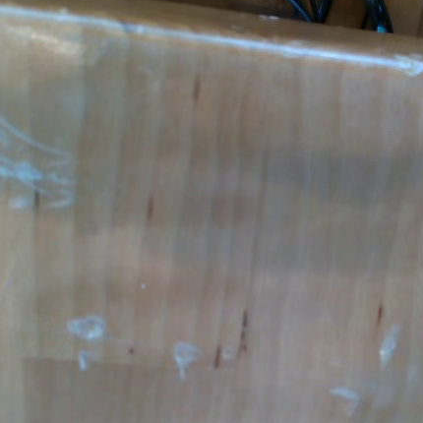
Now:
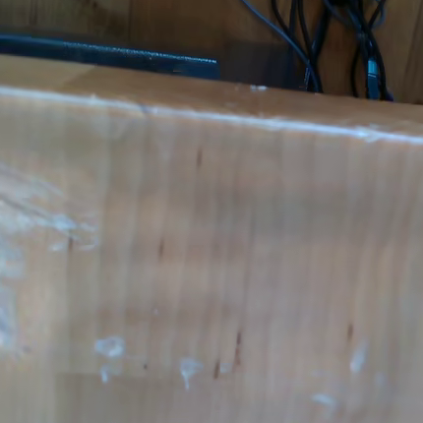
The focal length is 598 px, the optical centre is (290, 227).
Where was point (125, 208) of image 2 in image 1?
[104, 155]
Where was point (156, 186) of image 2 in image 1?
[143, 128]
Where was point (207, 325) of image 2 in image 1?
[206, 302]
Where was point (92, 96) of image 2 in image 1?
[62, 11]
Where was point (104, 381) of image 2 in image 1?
[82, 368]
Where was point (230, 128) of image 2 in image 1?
[237, 53]
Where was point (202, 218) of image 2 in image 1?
[200, 171]
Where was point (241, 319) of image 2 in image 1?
[247, 296]
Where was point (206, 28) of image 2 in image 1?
out of view
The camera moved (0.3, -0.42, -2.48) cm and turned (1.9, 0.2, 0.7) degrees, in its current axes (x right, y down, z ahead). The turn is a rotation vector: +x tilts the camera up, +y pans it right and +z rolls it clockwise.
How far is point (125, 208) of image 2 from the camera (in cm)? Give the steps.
In image 1: (104, 155)
Lens distortion: small
With the camera's turn undone = (104, 155) rotated by (-1.9, -0.2, -0.7) degrees = (102, 177)
Shift in y = 177 - 208 = -31 px
Pixels from centre = 177 - 227 = -50 px
Depth = (focal length × move down - pixels from centre × move ahead) / shift = (598 × (-0.42) - (-50) × (-2.48)) / (-31) = (-251.16 - 124) / (-31) = -375.16 / (-31) = 12.1 cm
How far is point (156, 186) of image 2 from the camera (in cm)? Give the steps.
In image 1: (143, 128)
Lens distortion: small
With the camera's turn undone = (143, 128) rotated by (-1.9, -0.2, -0.7) degrees = (140, 150)
Shift in y = 150 - 186 = -36 px
Pixels from centre = 150 - 227 = -77 px
Depth = (focal length × move down - pixels from centre × move ahead) / shift = (598 × (-0.42) - (-77) × (-2.48)) / (-36) = (-251.16 - 190.96) / (-36) = -442.12 / (-36) = 12.3 cm
